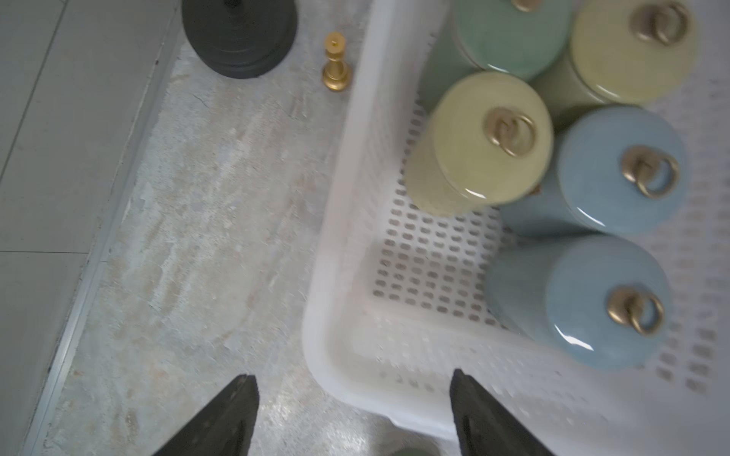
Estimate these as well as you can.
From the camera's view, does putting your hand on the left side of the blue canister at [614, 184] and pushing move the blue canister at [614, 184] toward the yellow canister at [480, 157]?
no
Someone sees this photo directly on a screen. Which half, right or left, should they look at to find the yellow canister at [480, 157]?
right
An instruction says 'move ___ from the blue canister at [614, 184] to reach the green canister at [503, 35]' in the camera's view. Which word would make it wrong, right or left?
right
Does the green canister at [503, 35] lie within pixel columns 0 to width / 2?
no
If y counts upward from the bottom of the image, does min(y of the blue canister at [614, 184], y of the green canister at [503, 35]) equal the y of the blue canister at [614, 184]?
yes
